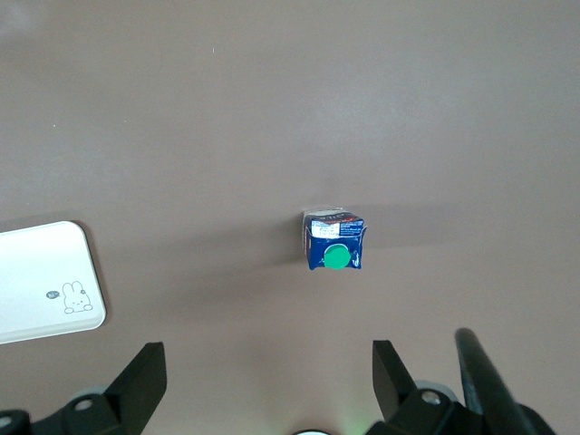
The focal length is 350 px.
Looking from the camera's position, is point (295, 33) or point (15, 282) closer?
point (295, 33)

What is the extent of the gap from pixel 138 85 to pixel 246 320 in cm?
48.0

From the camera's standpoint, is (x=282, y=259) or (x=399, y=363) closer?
(x=399, y=363)

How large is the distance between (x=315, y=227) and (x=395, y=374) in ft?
1.077

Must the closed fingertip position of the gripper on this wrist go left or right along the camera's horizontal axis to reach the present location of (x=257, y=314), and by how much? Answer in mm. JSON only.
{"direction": "left", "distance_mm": 56}

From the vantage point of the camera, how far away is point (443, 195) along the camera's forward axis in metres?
0.627

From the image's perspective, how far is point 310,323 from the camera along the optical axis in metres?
0.680

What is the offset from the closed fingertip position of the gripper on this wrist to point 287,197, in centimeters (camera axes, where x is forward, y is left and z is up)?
(47.9, -0.3, 10.0)

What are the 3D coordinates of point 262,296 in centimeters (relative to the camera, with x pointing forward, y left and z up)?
(67.6, 5.8, -15.0)

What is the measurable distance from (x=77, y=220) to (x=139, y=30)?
370 millimetres

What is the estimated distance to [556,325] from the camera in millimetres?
653

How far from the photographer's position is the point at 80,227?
2.179 feet

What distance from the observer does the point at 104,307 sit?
692 millimetres

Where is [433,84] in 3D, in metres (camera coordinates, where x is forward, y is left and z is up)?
(0.598, -0.243, 0.231)

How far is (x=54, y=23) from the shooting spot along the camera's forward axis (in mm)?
617

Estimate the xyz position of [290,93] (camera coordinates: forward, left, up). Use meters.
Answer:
(0.614, 0.003, 0.219)

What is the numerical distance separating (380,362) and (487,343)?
25.81 inches

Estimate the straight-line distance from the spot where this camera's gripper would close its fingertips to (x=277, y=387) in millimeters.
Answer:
610

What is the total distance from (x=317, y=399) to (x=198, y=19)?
2.458ft

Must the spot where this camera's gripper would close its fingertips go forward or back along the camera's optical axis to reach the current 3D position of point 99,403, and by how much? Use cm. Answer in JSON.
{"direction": "back", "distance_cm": 6.0}

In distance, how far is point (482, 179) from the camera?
0.619 m

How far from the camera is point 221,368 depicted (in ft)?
2.315

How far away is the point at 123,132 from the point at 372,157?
0.456m

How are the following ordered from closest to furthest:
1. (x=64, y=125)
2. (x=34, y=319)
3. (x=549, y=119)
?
(x=549, y=119)
(x=64, y=125)
(x=34, y=319)

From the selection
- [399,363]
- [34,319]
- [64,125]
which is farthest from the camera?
[34,319]

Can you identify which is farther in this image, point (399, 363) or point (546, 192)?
point (546, 192)

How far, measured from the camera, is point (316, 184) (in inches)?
25.06
